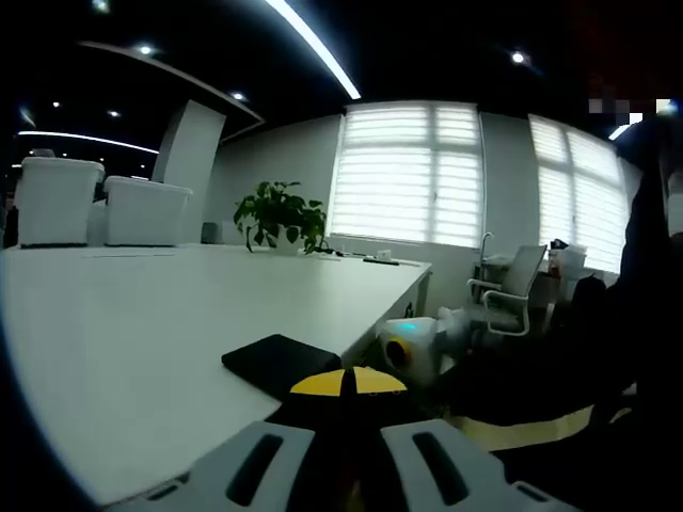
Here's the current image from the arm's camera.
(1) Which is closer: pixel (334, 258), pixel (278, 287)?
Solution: pixel (278, 287)
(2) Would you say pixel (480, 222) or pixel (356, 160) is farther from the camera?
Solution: pixel (356, 160)
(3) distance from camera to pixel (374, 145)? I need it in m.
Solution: 2.47 metres
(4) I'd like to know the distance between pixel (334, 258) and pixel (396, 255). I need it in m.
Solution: 1.48 metres
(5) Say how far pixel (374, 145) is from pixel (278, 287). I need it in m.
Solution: 2.62 metres
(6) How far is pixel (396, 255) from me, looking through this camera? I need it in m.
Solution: 2.35 metres
